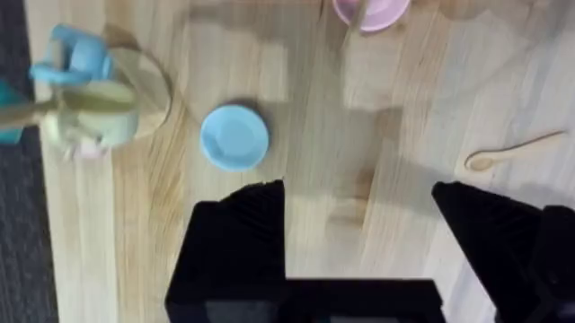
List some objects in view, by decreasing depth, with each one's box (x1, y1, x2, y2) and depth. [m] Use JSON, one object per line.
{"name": "light blue saucer", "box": [200, 105, 270, 171], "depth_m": 0.384}
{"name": "wooden spoon", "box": [464, 131, 567, 171], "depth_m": 0.383}
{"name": "light blue cup", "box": [30, 25, 112, 85], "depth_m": 0.261}

